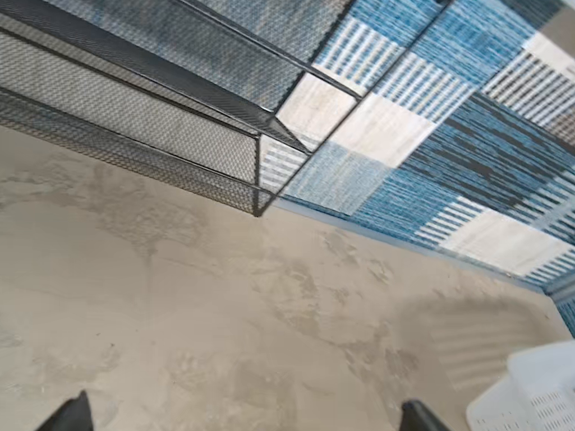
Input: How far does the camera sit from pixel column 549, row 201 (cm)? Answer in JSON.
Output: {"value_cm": 70.0}
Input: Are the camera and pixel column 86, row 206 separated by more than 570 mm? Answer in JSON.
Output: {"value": false}
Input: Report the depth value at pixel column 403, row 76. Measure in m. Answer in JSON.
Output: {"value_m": 0.483}
